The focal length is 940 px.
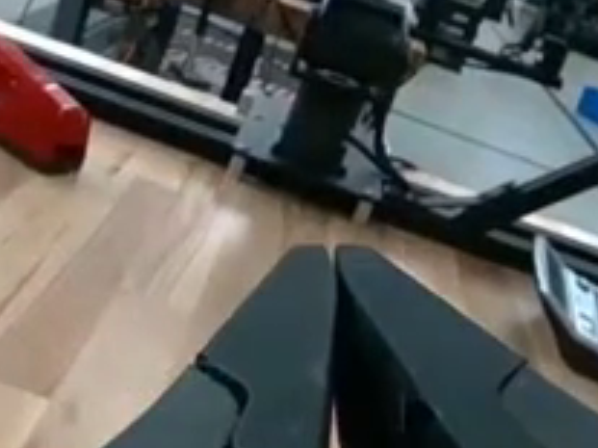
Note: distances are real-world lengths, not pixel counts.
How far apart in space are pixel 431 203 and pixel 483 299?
109 mm

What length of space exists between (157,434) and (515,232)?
763mm

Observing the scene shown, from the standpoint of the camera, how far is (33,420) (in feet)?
1.32

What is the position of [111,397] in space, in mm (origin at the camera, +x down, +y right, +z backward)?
(79, -87, -437)

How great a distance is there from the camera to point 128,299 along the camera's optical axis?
1.714ft

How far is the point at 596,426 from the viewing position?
0.221 ft

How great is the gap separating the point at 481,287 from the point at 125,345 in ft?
1.08

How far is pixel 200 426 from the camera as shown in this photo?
6.5 cm

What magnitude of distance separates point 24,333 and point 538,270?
405 mm

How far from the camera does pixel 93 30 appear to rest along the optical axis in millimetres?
2039

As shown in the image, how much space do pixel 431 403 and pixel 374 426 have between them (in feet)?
0.05

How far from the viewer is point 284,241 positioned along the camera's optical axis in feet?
2.21

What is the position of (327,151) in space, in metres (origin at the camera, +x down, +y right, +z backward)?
(-0.061, 0.023, -0.768)

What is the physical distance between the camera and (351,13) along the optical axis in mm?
732

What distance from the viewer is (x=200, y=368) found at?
0.244 ft

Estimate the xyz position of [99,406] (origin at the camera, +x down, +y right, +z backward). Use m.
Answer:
(0.081, -0.090, -0.428)

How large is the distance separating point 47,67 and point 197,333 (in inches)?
15.32

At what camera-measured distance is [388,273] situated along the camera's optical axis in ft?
0.32
